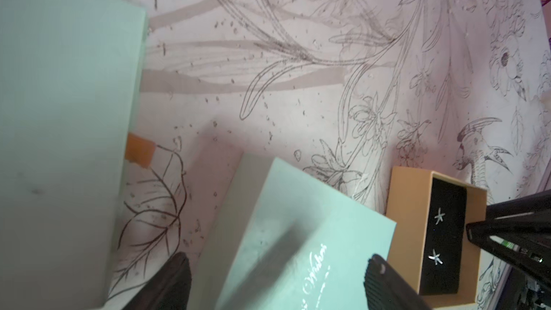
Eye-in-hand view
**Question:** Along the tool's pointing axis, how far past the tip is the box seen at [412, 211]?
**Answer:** About 0.070 metres along the axis.

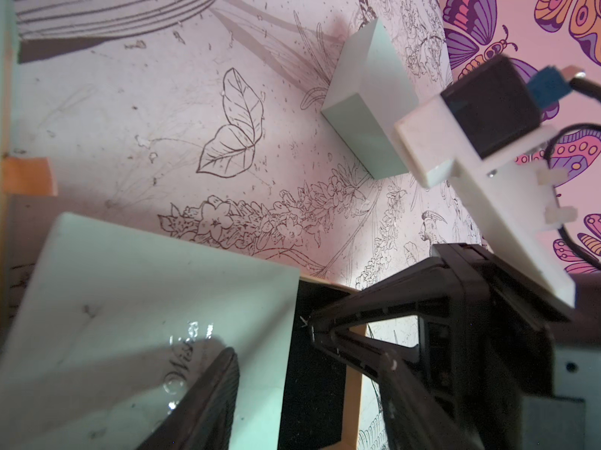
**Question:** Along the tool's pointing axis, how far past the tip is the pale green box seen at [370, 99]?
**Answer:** About 0.149 metres along the axis.

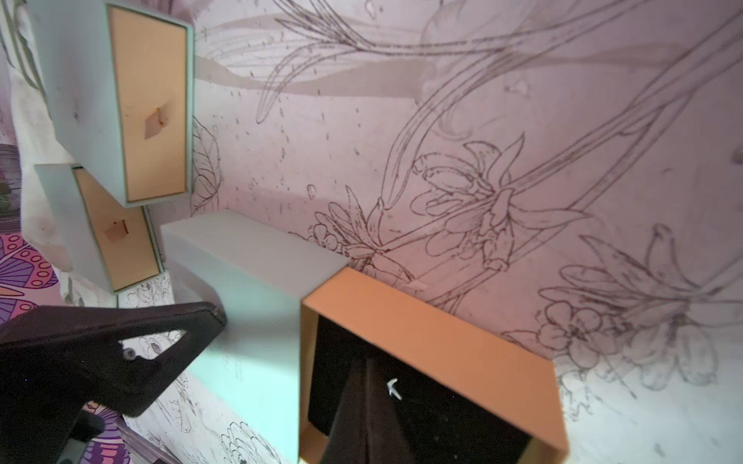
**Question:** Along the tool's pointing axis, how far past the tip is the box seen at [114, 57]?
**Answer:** About 0.068 metres along the axis.

